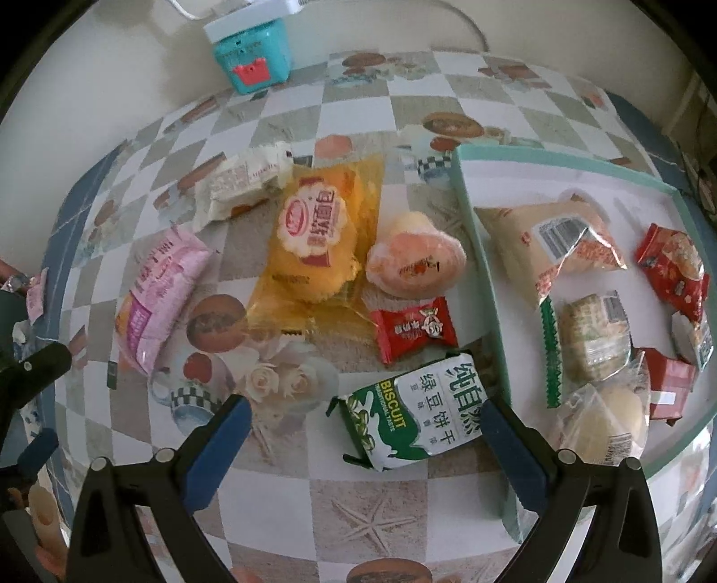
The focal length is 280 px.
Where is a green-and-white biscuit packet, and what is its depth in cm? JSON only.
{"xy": [412, 411], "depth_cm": 11.6}
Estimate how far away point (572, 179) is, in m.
0.15
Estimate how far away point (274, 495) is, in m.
0.14
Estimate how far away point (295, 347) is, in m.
0.15
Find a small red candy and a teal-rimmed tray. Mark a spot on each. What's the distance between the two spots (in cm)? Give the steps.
Small red candy: pixel (415, 330), depth ≈ 13.5 cm
Teal-rimmed tray: pixel (475, 233), depth ≈ 12.8 cm
Difference in the image plane ≈ 5.8 cm
Depth difference = 13.5 - 12.8 = 0.7 cm
Total distance = √(difference in the image plane² + depth difference²) = √(5.8² + 0.7²) = 5.8 cm
